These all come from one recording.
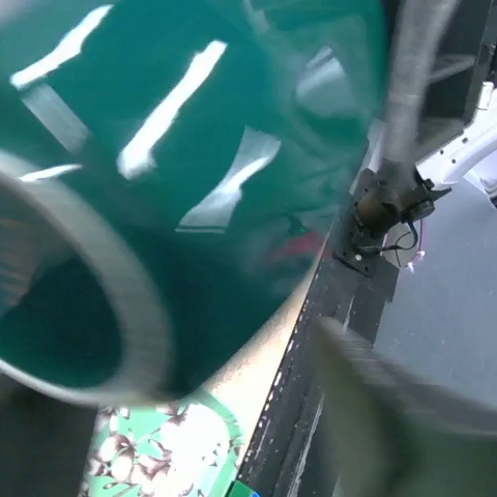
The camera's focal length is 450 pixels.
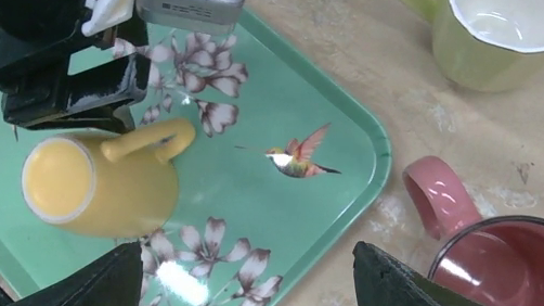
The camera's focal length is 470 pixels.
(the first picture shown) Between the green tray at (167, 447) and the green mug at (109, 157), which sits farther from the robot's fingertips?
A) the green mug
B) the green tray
B
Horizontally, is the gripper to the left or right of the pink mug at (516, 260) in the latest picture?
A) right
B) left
B
